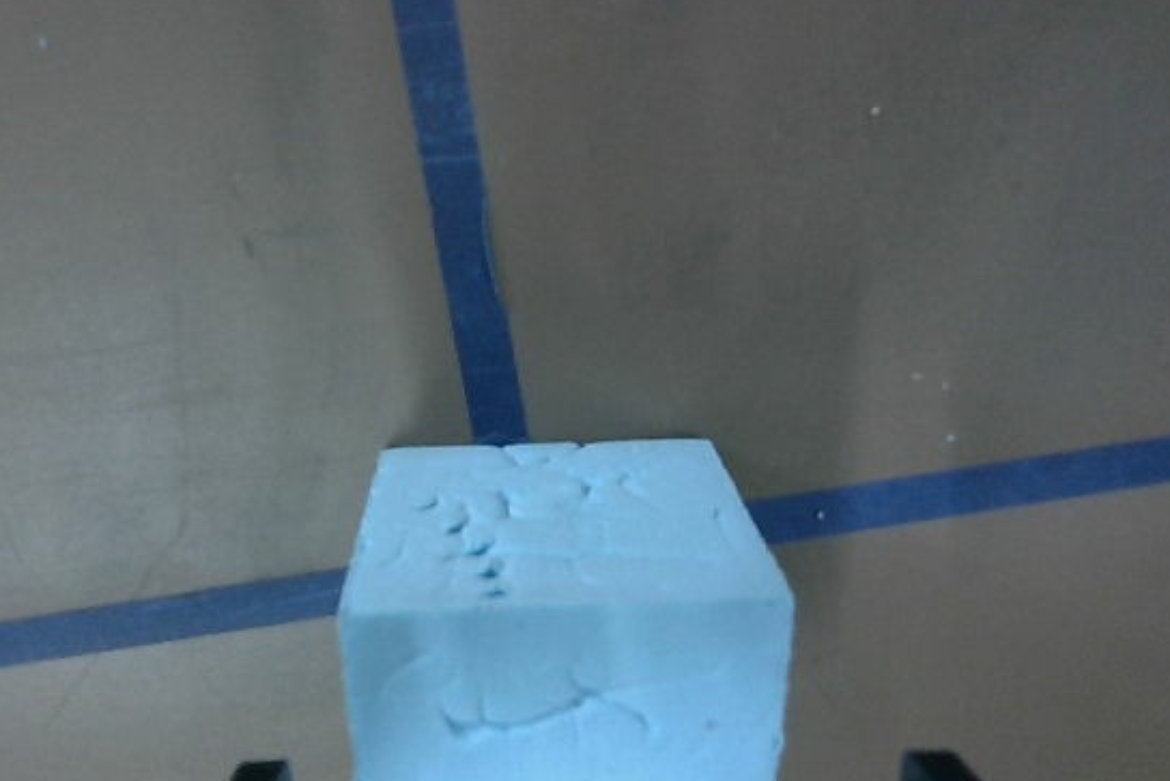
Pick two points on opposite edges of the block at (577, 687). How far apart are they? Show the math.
Physical size ≈ 5.8 cm
Edges: (345, 687), (786, 687)
Apparent size = 786 − 345 = 441 px
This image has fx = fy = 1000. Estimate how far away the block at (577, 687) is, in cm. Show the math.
Distance from the camera = focal length × physical size / apparent size = 1000 × 5.8 / 441 = 13.2 cm
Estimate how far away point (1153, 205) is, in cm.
17.4
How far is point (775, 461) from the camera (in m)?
0.188
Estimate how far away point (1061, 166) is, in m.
0.171
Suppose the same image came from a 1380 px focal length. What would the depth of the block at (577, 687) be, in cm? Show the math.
Distance from the camera = focal length × physical size / apparent size = 1380 × 5.8 / 441 = 18.1 cm
